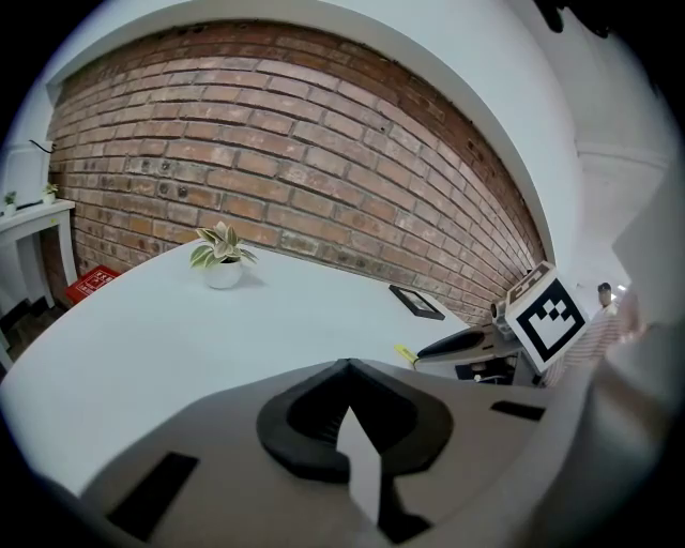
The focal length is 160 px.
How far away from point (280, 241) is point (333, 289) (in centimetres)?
20.9

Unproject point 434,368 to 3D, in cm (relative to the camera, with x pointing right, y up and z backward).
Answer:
(10.4, -10.8, -15.7)

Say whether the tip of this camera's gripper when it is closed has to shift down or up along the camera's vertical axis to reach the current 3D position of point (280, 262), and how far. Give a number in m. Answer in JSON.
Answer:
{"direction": "up", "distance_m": 0.085}

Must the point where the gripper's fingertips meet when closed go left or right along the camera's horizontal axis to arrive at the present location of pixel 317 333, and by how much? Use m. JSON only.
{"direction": "left", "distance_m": 0.043}

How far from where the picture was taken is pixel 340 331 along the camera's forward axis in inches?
8.84

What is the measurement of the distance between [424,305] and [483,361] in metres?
0.332

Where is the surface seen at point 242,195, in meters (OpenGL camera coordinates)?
(-0.261, 0.207, -0.351)

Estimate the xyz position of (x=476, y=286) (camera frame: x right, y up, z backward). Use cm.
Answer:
(69.7, -5.6, -70.6)

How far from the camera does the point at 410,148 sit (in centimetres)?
39.3

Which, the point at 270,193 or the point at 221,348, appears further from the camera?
the point at 270,193

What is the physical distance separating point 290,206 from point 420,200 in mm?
397

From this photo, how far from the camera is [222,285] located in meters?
0.193

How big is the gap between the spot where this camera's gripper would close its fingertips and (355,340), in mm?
113

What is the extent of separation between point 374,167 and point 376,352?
454 millimetres

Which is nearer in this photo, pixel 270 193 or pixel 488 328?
pixel 488 328

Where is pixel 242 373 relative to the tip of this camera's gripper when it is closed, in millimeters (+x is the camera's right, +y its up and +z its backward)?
(-98, -33, -6)

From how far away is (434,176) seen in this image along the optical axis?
1.451 ft

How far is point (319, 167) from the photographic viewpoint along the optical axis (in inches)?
14.60

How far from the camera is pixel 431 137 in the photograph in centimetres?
38.8

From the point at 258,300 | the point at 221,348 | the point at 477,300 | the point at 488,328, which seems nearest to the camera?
the point at 221,348

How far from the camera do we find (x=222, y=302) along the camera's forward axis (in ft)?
0.595

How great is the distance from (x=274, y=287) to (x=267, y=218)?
0.227m

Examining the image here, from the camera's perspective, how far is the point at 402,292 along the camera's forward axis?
477 mm

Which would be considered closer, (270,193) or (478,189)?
(270,193)

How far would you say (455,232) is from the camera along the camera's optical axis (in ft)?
1.790

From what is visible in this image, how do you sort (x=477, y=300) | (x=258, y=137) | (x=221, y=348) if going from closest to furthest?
1. (x=221, y=348)
2. (x=258, y=137)
3. (x=477, y=300)

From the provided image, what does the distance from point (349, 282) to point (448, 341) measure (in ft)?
0.901
